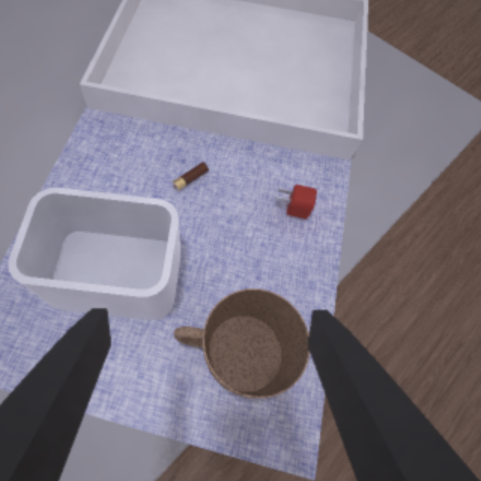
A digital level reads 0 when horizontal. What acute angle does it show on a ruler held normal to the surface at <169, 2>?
Approximately 90 deg
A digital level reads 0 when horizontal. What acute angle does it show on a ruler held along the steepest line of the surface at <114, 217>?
Approximately 90 deg
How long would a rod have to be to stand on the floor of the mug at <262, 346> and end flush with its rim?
Approximately 71 mm
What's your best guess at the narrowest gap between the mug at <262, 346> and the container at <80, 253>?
Approximately 27 mm
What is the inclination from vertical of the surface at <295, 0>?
Approximately 0 deg
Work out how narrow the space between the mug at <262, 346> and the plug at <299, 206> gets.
Approximately 132 mm
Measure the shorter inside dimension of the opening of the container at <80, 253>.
Approximately 86 mm
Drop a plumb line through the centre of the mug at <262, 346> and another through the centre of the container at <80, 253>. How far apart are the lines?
Approximately 169 mm
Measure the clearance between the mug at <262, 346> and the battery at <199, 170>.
Approximately 169 mm
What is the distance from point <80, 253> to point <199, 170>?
Approximately 176 mm
